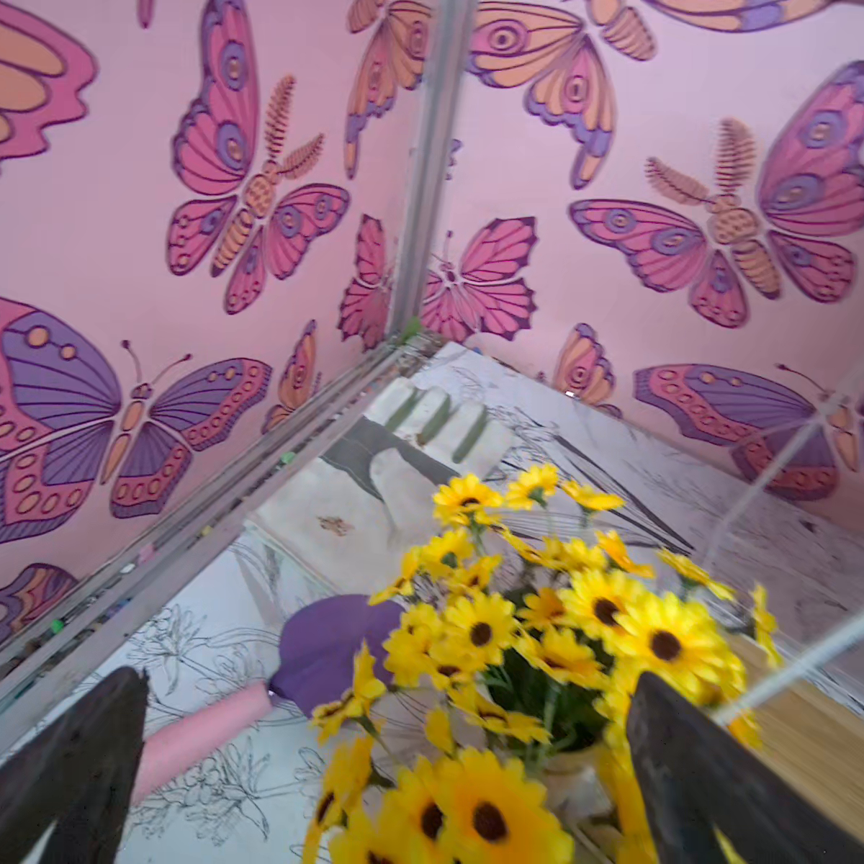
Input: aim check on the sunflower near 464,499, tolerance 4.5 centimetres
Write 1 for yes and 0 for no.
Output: 0
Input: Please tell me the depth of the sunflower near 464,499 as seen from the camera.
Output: Approx. 28.1 centimetres.
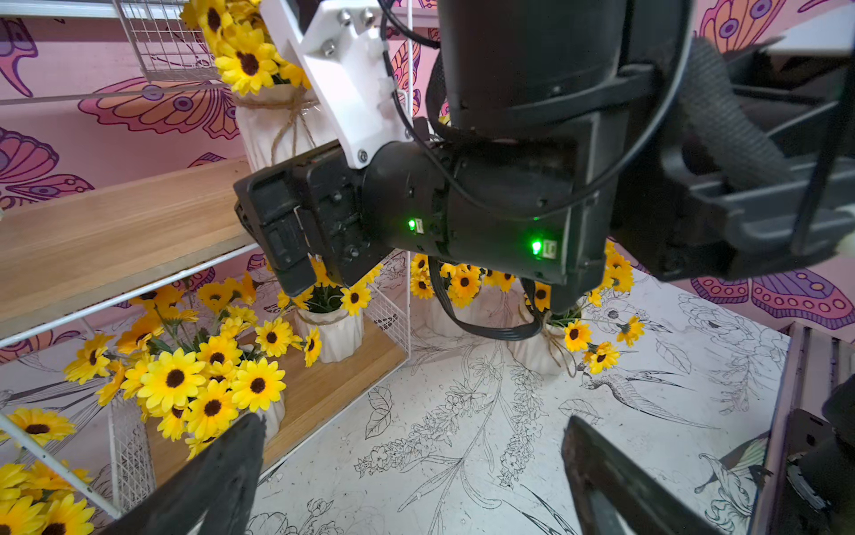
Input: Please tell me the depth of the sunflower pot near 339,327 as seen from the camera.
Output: Approx. 38.6 centimetres.
